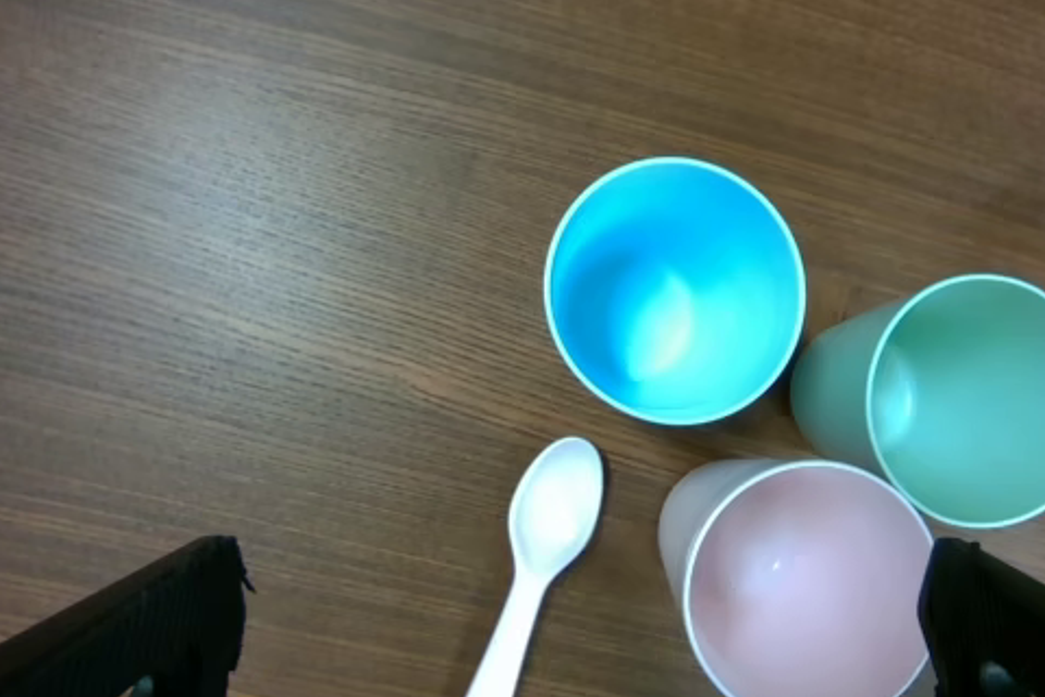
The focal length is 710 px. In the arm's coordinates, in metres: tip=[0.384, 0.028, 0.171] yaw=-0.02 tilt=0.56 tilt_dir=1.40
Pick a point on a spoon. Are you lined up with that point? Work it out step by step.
Spoon: pixel (554, 512)
Where the gripper would land: (537, 455)
Gap right in the picture ≈ 0.007 m
Gap up in the picture ≈ -0.021 m
Picture right, in the arm's axes = (cos(yaw), sin(yaw)) = (cos(-0.02), sin(-0.02)) = (1.000, -0.020)
Picture up, in the arm's axes = (-sin(yaw), cos(yaw)) = (0.020, 1.000)
Move = gap right * picture right + gap up * picture up = 0.007 * (1.000, -0.020) + (-0.021) * (0.020, 1.000) = (0.007, -0.021) m
Target = tip + move = (0.384, 0.028) + (0.007, -0.021) = (0.391, 0.007) m
Distance to move = sqrt(0.007^2 + (-0.021)^2) = 0.022 m
Lined up (within 0.02 m)? 0.022 >= 0.02, so no
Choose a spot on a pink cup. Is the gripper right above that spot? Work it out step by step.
Pink cup: pixel (795, 541)
Where the gripper would land: (537, 455)
Gap right in the picture ≈ 0.094 m
Gap up in the picture ≈ -0.028 m
Picture right, in the arm's axes = (cos(yaw), sin(yaw)) = (cos(-0.02), sin(-0.02)) = (1.000, -0.020)
Picture up, in the arm's axes = (-sin(yaw), cos(yaw)) = (0.020, 1.000)
Move = gap right * picture right + gap up * picture up = 0.094 * (1.000, -0.020) + (-0.028) * (0.020, 1.000) = (0.093, -0.030) m
Target = tip + move = (0.384, 0.028) + (0.093, -0.030) = (0.477, -0.002) m
Distance to move = sqrt(0.093^2 + (-0.030)^2) = 0.098 m
Lined up (within 0.02 m)? 0.098 >= 0.02, so no
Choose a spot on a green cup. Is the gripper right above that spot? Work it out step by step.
Green cup: pixel (950, 384)
Where the gripper would land: (537, 455)
Gap right in the picture ≈ 0.159 m
Gap up in the picture ≈ 0.029 m
Picture right, in the arm's axes = (cos(yaw), sin(yaw)) = (cos(-0.02), sin(-0.02)) = (1.000, -0.020)
Picture up, in the arm's axes = (-sin(yaw), cos(yaw)) = (0.020, 1.000)
Move = gap right * picture right + gap up * picture up = 0.159 * (1.000, -0.020) + 0.029 * (0.020, 1.000) = (0.160, 0.026) m
Target = tip + move = (0.384, 0.028) + (0.160, 0.026) = (0.544, 0.054) m
Distance to move = sqrt(0.160^2 + 0.026^2) = 0.162 m
Lined up (within 0.02 m)? 0.162 >= 0.02, so no
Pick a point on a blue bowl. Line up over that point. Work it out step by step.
Blue bowl: pixel (675, 266)
Where the gripper would land: (537, 455)
Gap right in the picture ≈ 0.054 m
Gap up in the picture ≈ 0.074 m
Picture right, in the arm's axes = (cos(yaw), sin(yaw)) = (cos(-0.02), sin(-0.02)) = (1.000, -0.020)
Picture up, in the arm's axes = (-sin(yaw), cos(yaw)) = (0.020, 1.000)
Move = gap right * picture right + gap up * picture up = 0.054 * (1.000, -0.020) + 0.074 * (0.020, 1.000) = (0.055, 0.073) m
Target = tip + move = (0.384, 0.028) + (0.055, 0.073) = (0.439, 0.101) m
Distance to move = sqrt(0.055^2 + 0.073^2) = 0.091 m
Lined up already (within 0.02 m)? 0.091 >= 0.02, so no
